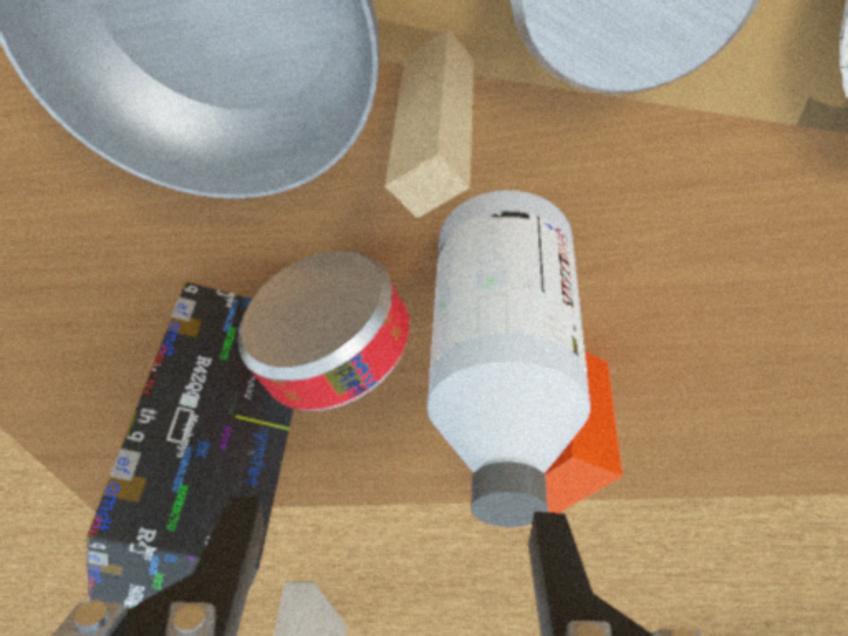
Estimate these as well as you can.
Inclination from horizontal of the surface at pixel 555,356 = 90°
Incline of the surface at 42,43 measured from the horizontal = 72°
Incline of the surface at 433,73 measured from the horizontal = 90°
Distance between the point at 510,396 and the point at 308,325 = 118 mm
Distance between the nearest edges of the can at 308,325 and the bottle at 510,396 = 19 mm
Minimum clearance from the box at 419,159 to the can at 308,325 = 90 mm
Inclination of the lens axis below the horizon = 41°
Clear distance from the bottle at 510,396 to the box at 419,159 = 63 mm
